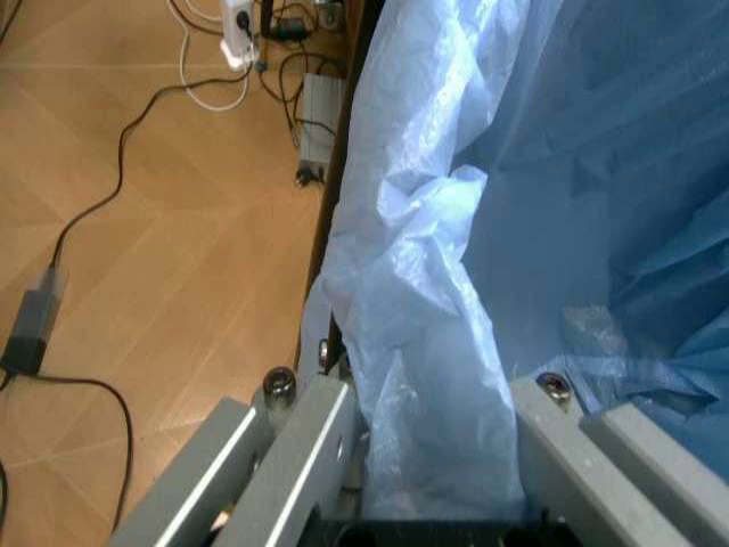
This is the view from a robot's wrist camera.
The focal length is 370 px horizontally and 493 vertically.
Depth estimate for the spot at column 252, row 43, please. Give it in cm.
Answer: Around 108.3 cm.
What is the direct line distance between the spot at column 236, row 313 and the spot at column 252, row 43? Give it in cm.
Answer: Around 61.9 cm.
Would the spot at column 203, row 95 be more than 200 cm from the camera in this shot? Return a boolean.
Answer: False
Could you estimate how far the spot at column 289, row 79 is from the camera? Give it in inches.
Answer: Around 45.0 in.
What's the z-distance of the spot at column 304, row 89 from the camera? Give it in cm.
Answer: Around 107.9 cm.
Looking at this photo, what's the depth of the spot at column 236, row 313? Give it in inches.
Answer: Around 33.6 in.
